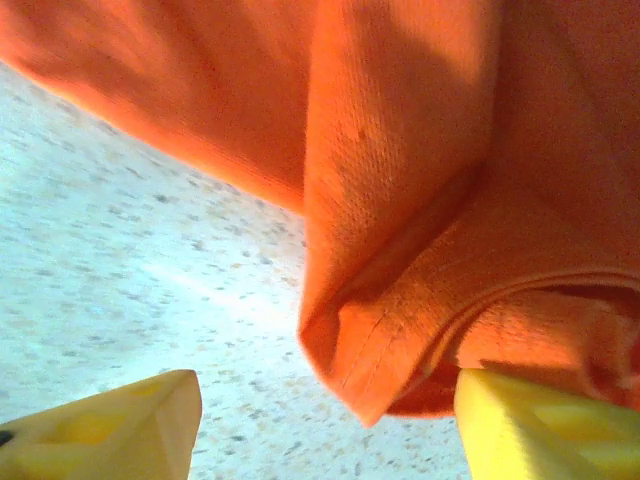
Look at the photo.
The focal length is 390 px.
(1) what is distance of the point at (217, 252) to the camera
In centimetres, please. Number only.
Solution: 16.0
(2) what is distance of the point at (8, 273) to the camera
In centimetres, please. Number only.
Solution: 18.0
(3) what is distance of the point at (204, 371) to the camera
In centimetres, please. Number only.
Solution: 17.2
